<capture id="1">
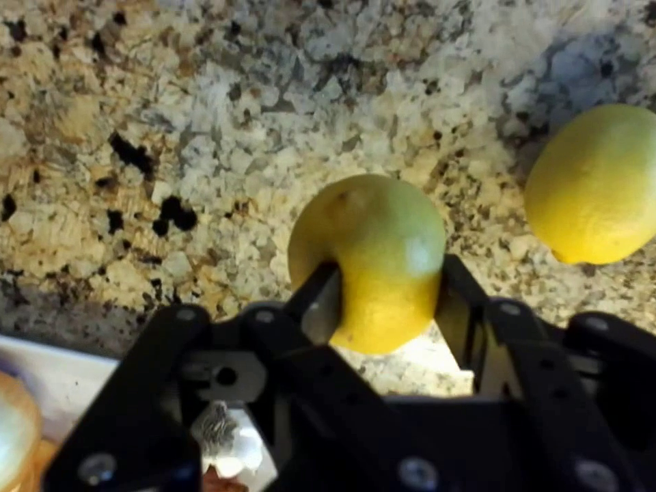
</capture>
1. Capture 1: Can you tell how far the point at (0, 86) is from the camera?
That's 10.5 inches.
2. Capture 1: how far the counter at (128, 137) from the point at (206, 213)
The distance is about 2.3 inches.
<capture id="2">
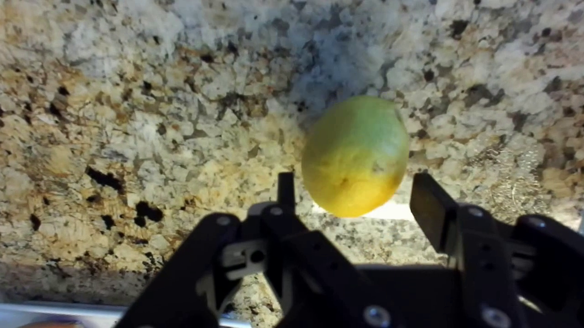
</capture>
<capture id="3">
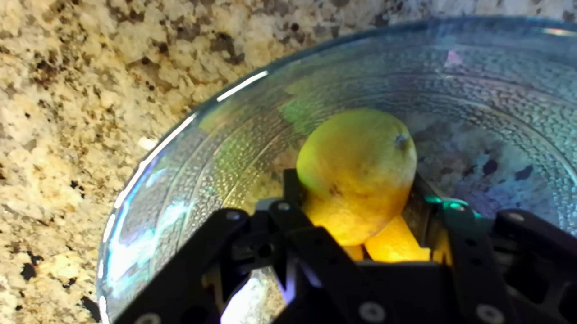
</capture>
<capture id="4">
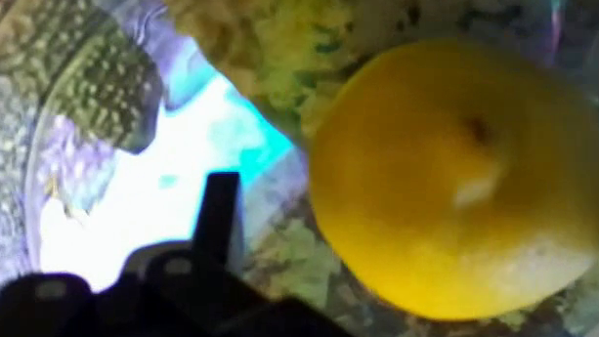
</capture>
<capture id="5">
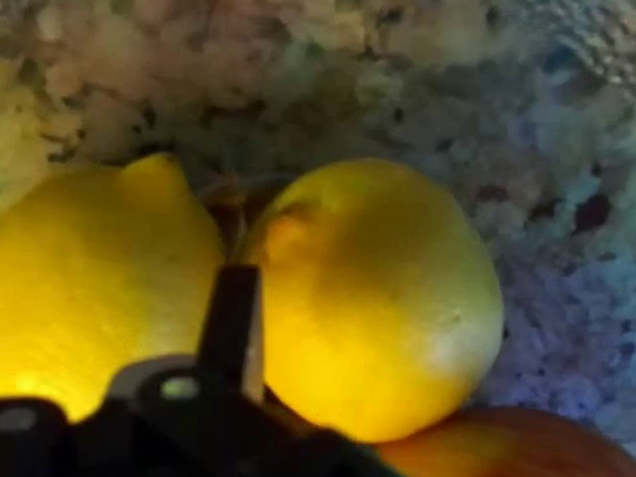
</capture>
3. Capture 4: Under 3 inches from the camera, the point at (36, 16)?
No
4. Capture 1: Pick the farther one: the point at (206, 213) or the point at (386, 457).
I think the point at (206, 213).
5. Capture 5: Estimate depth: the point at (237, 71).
8.4 inches or so.
